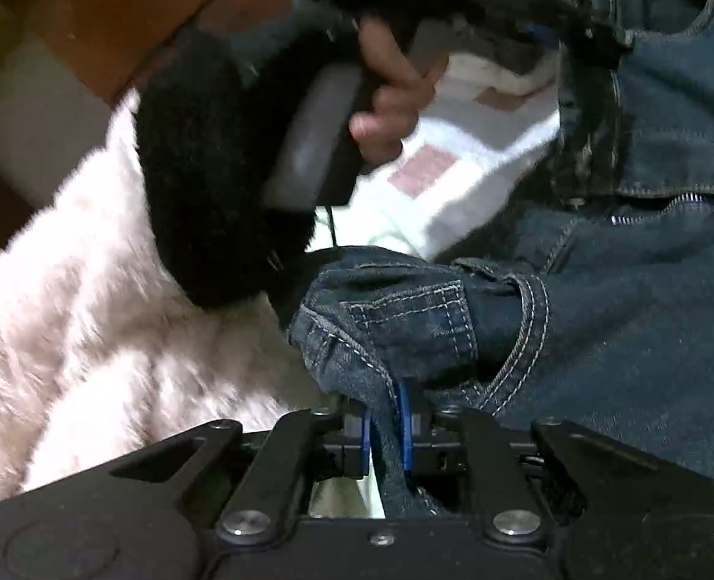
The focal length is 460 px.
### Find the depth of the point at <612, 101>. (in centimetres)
21.7 centimetres

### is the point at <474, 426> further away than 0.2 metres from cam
no

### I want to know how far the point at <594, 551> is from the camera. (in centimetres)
4.6 centimetres

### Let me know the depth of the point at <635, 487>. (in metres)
0.058 metres

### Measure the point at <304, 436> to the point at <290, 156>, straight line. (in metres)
0.133 metres

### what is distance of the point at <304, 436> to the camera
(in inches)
3.4 inches

